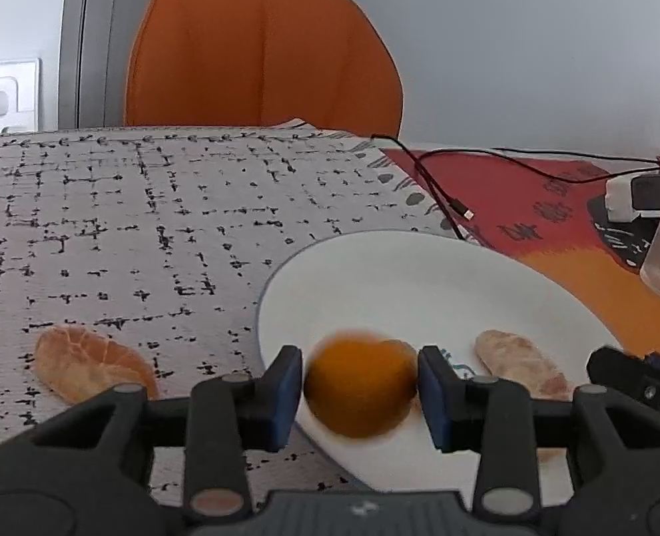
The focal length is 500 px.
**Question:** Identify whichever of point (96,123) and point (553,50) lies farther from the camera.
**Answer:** point (96,123)

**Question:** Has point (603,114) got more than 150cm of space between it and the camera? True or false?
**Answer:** False

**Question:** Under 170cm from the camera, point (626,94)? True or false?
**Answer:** True

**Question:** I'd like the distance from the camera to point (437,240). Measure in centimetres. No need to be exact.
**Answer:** 31

